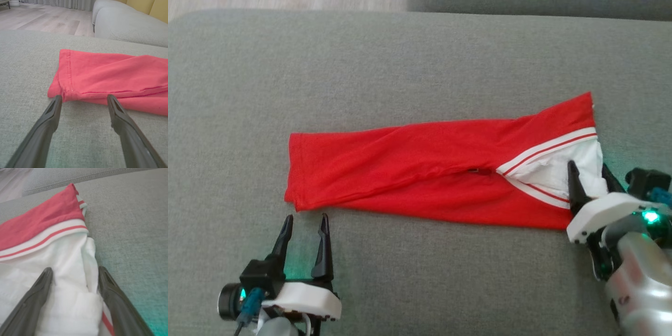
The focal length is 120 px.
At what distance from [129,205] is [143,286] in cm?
10.1

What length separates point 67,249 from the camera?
0.10 meters

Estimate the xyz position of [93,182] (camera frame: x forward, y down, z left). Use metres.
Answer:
(0.227, -0.130, -0.017)

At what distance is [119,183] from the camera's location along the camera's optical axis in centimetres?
19.6

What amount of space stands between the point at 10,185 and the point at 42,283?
2.16 meters

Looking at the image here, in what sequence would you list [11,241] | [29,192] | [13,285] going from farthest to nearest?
[29,192], [11,241], [13,285]

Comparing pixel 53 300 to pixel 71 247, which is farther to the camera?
pixel 71 247

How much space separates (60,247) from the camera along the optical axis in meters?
0.10

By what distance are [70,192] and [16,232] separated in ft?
0.24

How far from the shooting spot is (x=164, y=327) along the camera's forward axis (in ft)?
0.22

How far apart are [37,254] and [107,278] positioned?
6.6 centimetres

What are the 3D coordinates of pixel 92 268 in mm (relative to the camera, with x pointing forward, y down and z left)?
(95, 14, -7)

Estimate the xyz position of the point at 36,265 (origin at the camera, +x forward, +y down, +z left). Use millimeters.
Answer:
(101, 12, 44)

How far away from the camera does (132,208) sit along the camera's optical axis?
140mm

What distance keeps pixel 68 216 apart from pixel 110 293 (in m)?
0.08

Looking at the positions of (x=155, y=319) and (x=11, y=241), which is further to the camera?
(x=11, y=241)

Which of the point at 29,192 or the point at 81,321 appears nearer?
the point at 81,321

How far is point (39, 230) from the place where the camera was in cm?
11.2

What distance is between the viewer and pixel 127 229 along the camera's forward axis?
0.12 m

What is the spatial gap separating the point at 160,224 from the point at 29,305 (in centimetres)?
13.1

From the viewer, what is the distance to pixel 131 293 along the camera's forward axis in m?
0.08

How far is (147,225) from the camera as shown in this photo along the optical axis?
0.389 feet

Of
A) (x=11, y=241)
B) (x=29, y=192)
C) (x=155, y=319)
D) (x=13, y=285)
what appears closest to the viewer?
(x=155, y=319)
